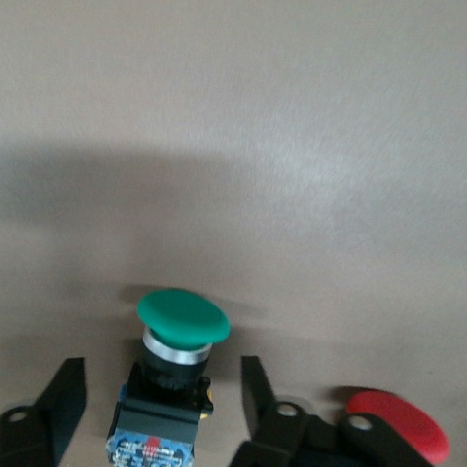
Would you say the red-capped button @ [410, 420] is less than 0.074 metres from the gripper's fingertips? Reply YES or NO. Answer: NO
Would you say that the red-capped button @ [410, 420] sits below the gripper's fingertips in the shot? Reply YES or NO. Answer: YES
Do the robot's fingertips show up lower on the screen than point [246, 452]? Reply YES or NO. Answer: NO
